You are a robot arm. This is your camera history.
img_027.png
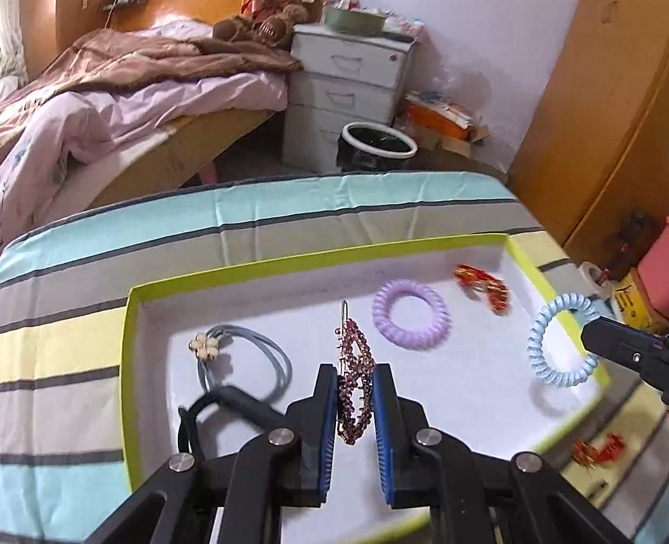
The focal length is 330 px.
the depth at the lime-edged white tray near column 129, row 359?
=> I'd estimate 0.138 meters.
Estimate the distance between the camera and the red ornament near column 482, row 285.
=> Around 0.237 meters.
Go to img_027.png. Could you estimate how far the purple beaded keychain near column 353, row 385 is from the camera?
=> The camera is 0.120 meters from the purple beaded keychain near column 353, row 385.
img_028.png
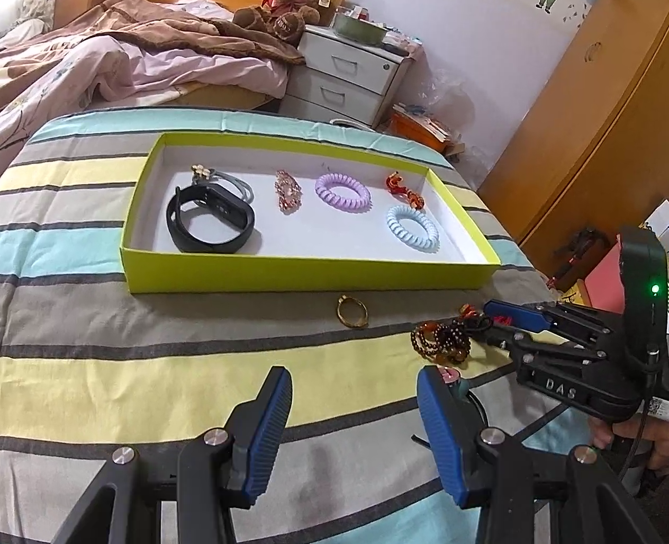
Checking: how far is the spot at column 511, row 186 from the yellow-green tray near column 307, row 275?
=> That's roughly 1.260 meters.
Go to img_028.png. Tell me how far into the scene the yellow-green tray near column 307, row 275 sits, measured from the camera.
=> Its depth is about 0.194 meters.
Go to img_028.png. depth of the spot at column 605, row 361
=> Roughly 0.141 meters.
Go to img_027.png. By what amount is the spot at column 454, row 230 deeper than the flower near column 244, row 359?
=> Something like 0.112 meters.
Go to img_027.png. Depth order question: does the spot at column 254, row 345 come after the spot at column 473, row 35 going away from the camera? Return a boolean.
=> False
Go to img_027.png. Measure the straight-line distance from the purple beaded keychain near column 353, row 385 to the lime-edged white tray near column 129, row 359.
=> 0.114 meters or so.
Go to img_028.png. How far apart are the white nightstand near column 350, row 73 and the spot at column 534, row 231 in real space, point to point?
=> About 0.856 meters apart.
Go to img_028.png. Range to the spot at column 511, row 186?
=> It's 1.156 meters away.
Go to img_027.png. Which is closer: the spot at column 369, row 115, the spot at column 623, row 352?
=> The spot at column 623, row 352 is closest.
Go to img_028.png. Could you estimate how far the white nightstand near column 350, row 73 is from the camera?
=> 1.057 meters.
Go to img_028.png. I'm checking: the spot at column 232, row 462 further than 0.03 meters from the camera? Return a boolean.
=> True
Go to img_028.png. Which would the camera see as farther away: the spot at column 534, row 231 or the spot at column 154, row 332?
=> Looks like the spot at column 534, row 231.
